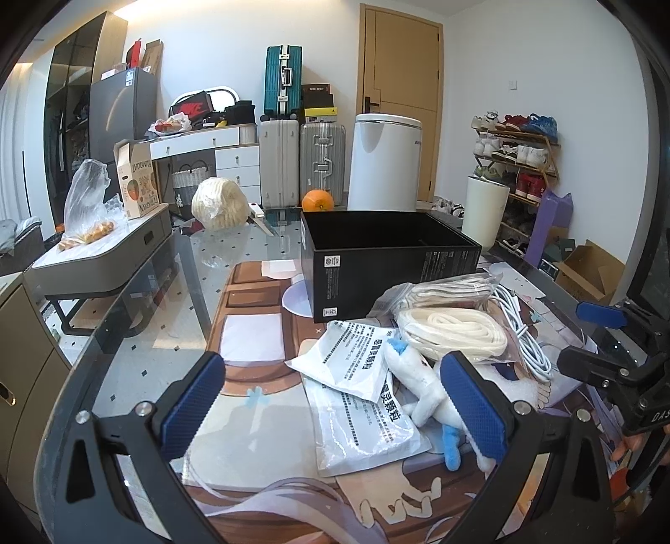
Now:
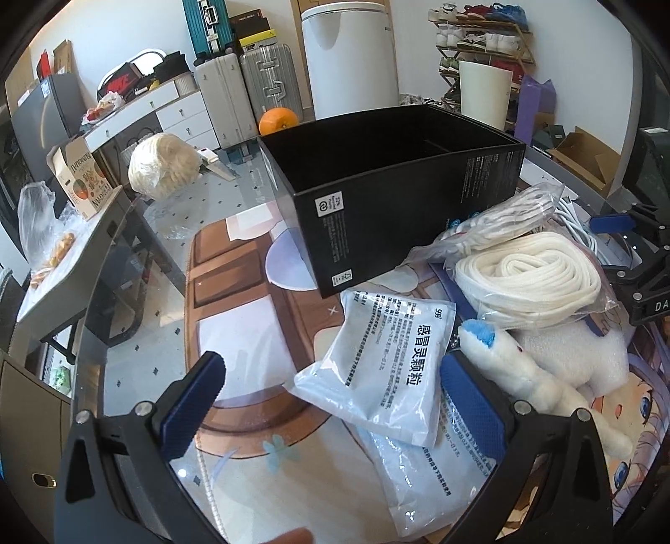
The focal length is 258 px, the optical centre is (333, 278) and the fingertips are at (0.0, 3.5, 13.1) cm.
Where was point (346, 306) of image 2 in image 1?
[327, 325]
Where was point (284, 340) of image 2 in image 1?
[282, 339]
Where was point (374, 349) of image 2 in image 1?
[344, 349]
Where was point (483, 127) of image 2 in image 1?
[457, 234]
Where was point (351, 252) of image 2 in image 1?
[338, 295]
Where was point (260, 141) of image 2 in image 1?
[302, 214]
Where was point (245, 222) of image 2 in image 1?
[275, 267]
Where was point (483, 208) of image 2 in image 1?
[428, 281]
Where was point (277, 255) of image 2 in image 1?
[291, 293]
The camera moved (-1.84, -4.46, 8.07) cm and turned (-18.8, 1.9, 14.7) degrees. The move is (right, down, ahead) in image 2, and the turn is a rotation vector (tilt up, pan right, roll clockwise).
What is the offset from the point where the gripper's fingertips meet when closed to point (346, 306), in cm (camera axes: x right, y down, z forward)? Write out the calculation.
Same point in image 1: (327, 325)
Lens distortion: small
Corrected for the turn = (327, 325) rotated by (18.8, -1.9, -14.7) degrees = (320, 242)
Disparity in y = 242 − 306 = -64 px
Pixels from centre = 242 − 278 = -36 px
Depth = (focal length × move down − pixels from centre × move ahead) ÷ disparity = (258 × (-4.46) − (-36) × 8.07) ÷ (-64) = (-1150.68 − (-290.52)) ÷ (-64) = -860.16 ÷ (-64) = 13.4 cm
Right of the camera = (x − centre x) × depth ÷ focal length = (346 − 333) × 13.4 ÷ 258 = 0.7 cm
Down from the camera = (y − centre y) × depth ÷ focal length = (306 − 278) × 13.4 ÷ 258 = 1.5 cm
Offset = (right, down, depth) − fingertips = (0.7, 1.5, 13.4) − (0.0, 3.5, 13.1) = (0.7, -2.0, 0.3) cm
Between the fingers? no
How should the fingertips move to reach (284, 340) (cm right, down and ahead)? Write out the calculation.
Same point in image 1: (282, 339)
Lens distortion: small
Corrected for the turn = (282, 339) rotated by (18.8, -1.9, -14.7) degrees = (281, 266)
Disparity in y = 266 − 340 = -74 px
Pixels from centre = 266 − 278 = -12 px
Depth = (focal length × move down − pixels from centre × move ahead) ÷ disparity = (258 × (-4.46) − (-12) × 8.07) ÷ (-74) = (-1150.68 − (-96.84)) ÷ (-74) = -1053.84 ÷ (-74) = 14.2 cm
Right of the camera = (x − centre x) × depth ÷ focal length = (284 − 333) × 14.2 ÷ 258 = -2.7 cm
Down from the camera = (y − centre y) × depth ÷ focal length = (340 − 278) × 14.2 ÷ 258 = 3.4 cm
Offset = (right, down, depth) − fingertips = (-2.7, 3.4, 14.2) − (0.0, 3.5, 13.1) = (-2.7, -0.1, 1.1) cm
Between the fingers? maybe
